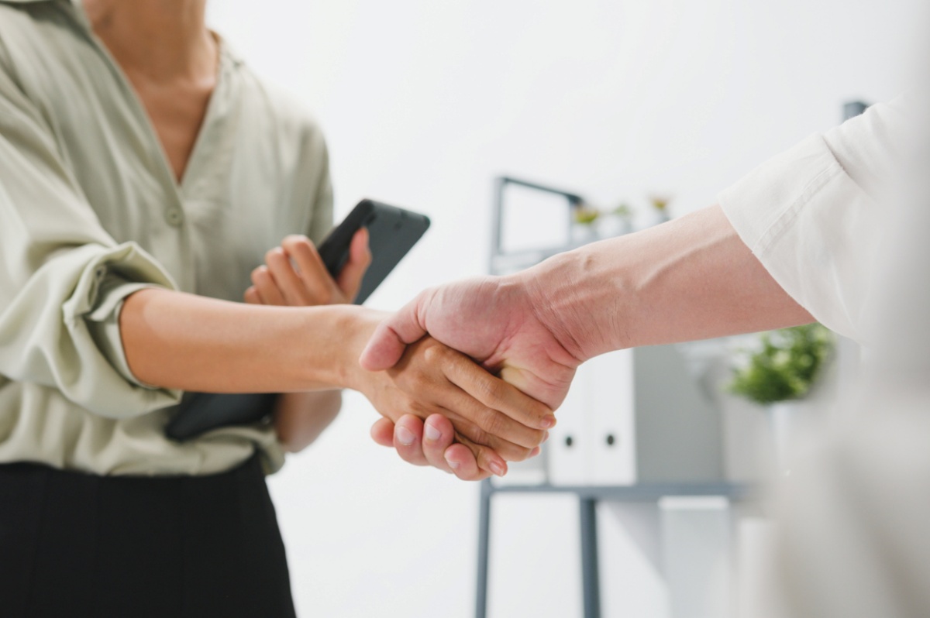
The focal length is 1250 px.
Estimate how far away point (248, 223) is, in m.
1.452
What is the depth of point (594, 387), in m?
2.514
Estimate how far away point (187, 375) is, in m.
1.290
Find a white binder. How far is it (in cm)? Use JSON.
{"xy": [613, 419], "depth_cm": 246.1}
